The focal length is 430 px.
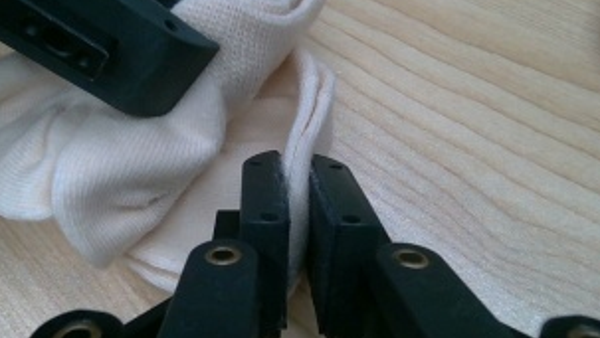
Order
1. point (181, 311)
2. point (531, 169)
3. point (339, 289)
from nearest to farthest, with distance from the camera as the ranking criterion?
point (181, 311)
point (339, 289)
point (531, 169)

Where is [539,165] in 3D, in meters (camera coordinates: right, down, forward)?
(0.065, -0.001, 0.124)

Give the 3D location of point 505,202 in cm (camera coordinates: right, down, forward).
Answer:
(5.3, 0.9, 11.8)

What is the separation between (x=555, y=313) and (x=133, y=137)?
0.102 m

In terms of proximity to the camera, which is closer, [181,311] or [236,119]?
[181,311]

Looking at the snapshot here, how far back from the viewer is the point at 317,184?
3.40 inches

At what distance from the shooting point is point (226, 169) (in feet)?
0.351

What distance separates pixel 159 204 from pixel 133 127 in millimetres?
18

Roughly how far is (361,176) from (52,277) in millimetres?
86

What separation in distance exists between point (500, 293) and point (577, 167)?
0.147ft

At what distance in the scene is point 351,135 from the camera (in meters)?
0.127

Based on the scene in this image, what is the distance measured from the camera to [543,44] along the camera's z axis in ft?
0.481

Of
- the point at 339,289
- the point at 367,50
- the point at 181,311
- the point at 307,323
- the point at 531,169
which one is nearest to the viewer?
the point at 181,311

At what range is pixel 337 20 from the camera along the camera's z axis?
15.1cm

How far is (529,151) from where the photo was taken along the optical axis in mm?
126

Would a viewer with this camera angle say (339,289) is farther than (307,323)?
No

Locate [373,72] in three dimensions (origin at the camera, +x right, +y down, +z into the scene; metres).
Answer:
(0.023, -0.031, 0.139)

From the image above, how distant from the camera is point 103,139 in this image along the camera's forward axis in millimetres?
78

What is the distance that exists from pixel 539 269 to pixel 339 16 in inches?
3.88

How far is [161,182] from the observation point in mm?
82

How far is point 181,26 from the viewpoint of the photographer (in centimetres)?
7.5

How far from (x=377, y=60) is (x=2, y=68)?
0.346ft

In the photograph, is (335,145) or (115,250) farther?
(335,145)
